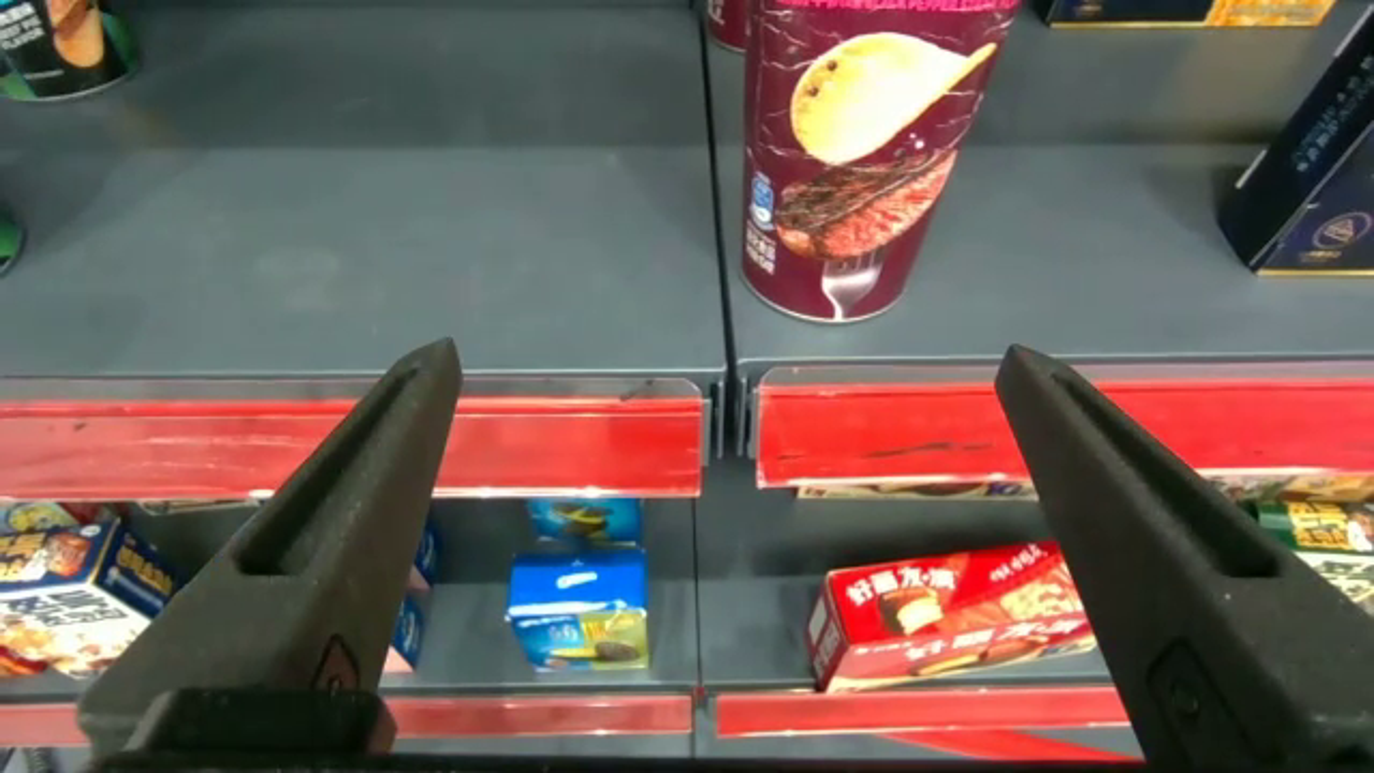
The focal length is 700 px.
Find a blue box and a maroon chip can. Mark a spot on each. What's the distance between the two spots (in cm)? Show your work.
Blue box: at (574, 610), depth ≈ 45.2 cm
Maroon chip can: at (866, 67), depth ≈ 18.3 cm
Offset across the image ≈ 25.9 cm
Depth offset = 45.2 - 18.3 = 26.9 cm
Straight-line distance = √(offset across the image² + depth offset²) = √(25.9² + 26.9²) = 37.3 cm
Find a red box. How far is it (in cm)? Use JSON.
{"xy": [917, 619], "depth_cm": 47.0}
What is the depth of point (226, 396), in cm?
24.2
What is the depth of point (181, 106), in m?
0.344
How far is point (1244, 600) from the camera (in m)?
0.074
